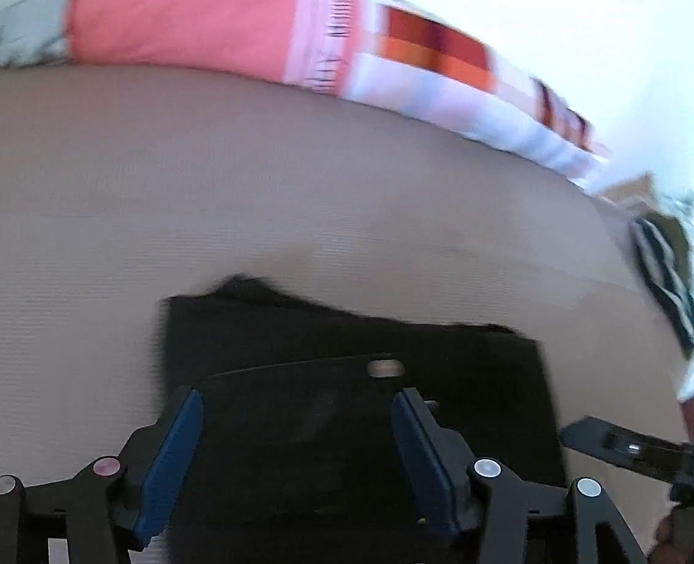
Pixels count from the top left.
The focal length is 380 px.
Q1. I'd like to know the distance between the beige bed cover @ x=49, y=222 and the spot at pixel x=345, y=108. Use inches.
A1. Around 14.4 in, point to point.

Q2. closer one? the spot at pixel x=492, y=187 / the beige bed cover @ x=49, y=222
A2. I'd say the beige bed cover @ x=49, y=222.

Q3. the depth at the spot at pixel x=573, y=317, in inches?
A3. Approximately 14.8 in.

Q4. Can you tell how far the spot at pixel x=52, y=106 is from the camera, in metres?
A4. 0.273 m from the camera.

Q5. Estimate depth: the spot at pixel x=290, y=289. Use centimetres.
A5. About 25.4 cm.

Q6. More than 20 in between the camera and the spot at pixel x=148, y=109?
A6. no

